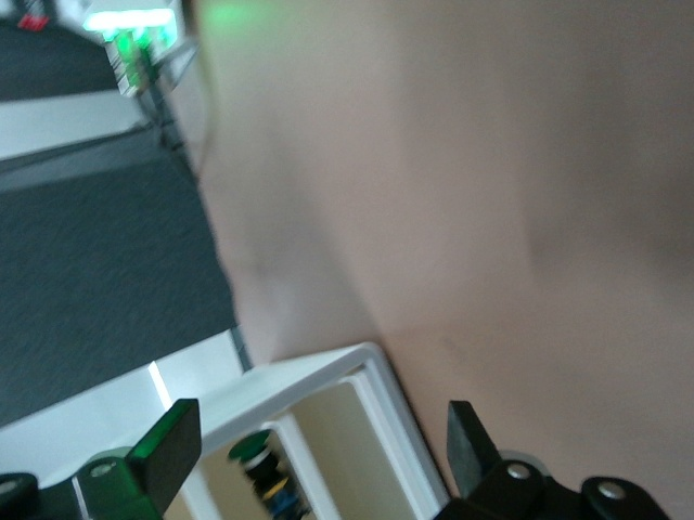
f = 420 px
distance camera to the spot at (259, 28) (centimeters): 32
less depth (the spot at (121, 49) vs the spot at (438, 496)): spot at (438, 496)
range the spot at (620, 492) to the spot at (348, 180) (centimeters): 23
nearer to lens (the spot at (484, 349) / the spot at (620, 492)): spot at (620, 492)
